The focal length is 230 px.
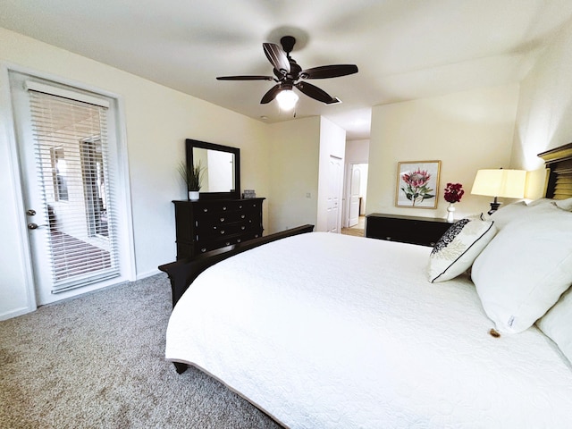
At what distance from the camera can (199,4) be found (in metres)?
1.74

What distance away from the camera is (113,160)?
9.30ft

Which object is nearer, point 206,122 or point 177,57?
point 177,57

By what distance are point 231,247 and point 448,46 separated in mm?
2705

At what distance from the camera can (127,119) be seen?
286 centimetres

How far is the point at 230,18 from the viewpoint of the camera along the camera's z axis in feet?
6.15

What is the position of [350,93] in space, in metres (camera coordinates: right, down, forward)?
(0.92, -1.72, 3.30)

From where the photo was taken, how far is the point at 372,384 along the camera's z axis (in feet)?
2.71

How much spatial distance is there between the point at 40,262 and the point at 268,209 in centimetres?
353

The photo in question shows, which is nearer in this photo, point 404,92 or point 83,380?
point 83,380

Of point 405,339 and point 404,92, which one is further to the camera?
point 404,92

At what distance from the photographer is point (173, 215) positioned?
136 inches

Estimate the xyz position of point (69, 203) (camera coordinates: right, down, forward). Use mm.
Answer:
(-2363, -122, 2539)

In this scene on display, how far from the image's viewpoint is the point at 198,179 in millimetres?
3607

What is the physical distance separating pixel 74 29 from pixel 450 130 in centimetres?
436

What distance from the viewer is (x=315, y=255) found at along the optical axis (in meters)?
1.77

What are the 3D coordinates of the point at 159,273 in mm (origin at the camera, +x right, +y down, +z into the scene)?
(-1812, 839, 3338)

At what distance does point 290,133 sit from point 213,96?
5.58 ft

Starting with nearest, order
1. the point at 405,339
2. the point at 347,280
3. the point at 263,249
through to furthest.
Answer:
1. the point at 405,339
2. the point at 347,280
3. the point at 263,249

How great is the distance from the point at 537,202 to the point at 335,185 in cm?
393

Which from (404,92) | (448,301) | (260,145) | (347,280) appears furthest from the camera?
(260,145)

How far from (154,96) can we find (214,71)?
99 cm

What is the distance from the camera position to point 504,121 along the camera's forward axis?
296 centimetres
